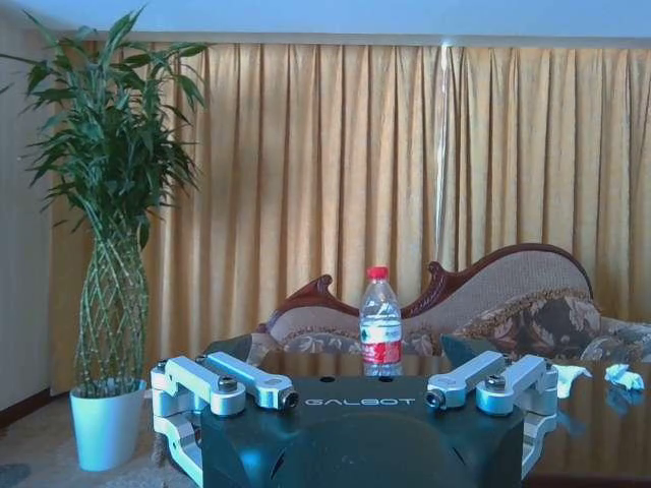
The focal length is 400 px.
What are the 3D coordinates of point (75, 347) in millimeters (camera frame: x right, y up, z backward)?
(-1605, -622, -2526)

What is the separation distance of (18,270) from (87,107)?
4.022ft

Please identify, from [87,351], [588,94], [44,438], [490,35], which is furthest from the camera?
[588,94]

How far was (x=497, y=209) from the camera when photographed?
2.631 meters

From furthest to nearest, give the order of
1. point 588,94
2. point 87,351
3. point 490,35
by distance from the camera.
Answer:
point 588,94
point 490,35
point 87,351

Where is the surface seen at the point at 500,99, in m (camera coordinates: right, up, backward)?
(1.136, 0.989, -2.621)

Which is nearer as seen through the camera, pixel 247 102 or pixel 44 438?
pixel 44 438

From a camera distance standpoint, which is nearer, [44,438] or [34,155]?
[44,438]

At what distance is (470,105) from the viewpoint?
2.613m

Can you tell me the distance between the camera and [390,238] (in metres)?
2.595

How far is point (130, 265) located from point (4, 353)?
1066mm

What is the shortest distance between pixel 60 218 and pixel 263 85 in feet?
5.154

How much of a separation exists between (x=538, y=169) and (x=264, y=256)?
6.155 feet

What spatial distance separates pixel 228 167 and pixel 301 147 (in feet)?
1.612

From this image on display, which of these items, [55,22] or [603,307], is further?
[603,307]

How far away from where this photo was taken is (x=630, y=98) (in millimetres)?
2600

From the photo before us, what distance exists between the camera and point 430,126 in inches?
101.58

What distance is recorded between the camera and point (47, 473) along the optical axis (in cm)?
180.2

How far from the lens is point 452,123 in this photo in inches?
101.22

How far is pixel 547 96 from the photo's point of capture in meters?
2.611

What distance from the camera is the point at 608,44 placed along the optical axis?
2551 millimetres

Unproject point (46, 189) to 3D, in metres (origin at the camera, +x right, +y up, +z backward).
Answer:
(-1.795, 0.381, -2.527)

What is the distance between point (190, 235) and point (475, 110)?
6.652 feet
